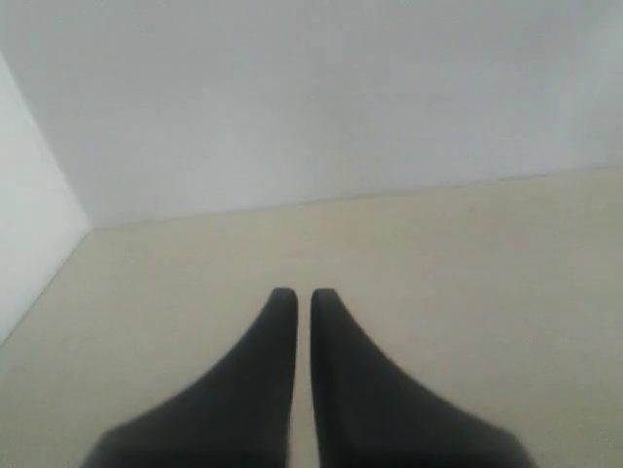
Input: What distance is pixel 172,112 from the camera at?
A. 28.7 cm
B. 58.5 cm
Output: B.
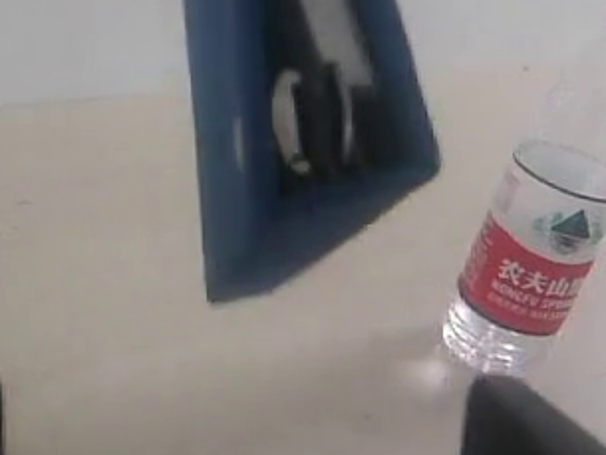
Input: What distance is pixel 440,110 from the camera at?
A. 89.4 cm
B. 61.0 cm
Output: A.
